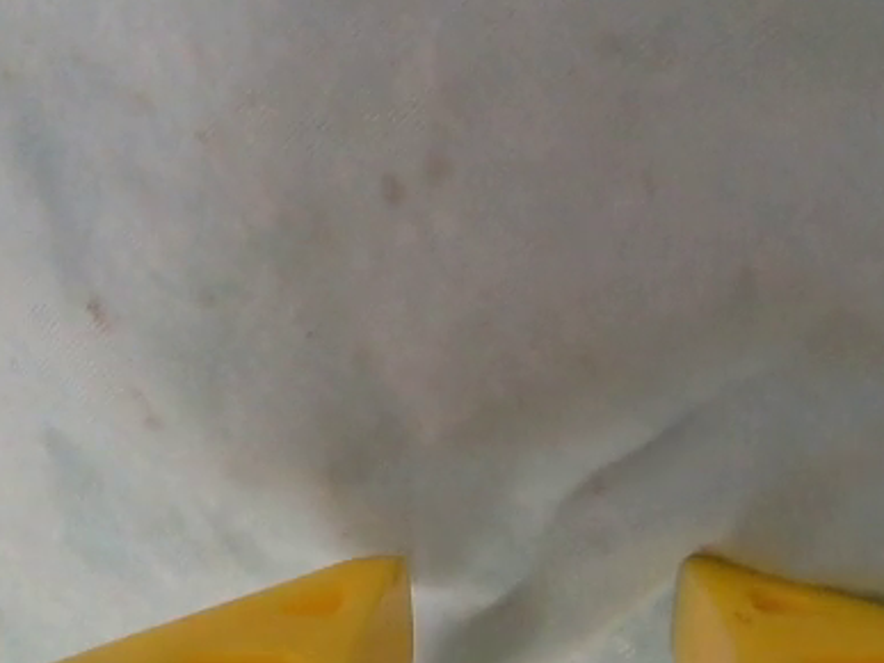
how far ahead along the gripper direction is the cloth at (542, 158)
0.8 cm
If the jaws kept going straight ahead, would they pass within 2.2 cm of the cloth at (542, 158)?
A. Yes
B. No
B
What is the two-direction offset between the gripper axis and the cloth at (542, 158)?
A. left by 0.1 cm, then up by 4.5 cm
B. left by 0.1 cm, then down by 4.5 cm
A
